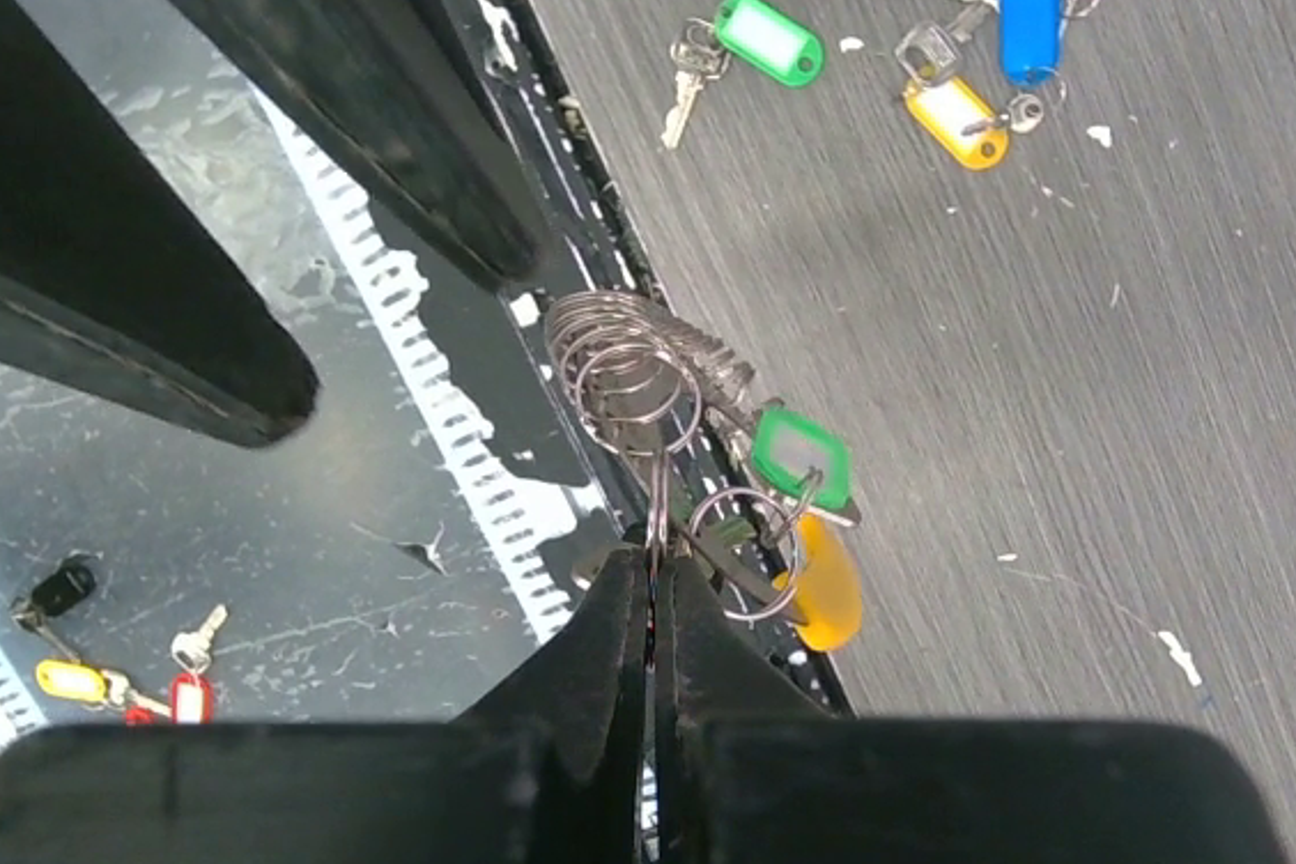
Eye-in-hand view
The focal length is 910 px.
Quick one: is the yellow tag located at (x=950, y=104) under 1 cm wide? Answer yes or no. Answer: No.
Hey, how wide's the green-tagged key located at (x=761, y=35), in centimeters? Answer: Approximately 2.1 cm.
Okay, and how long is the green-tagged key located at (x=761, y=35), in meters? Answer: I'd guess 0.047 m.
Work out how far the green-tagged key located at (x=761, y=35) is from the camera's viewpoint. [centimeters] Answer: About 36.6 cm from the camera.
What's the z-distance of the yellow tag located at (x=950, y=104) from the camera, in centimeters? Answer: Close to 36.1 cm.
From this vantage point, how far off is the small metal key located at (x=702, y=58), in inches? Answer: Looks like 14.9 in.
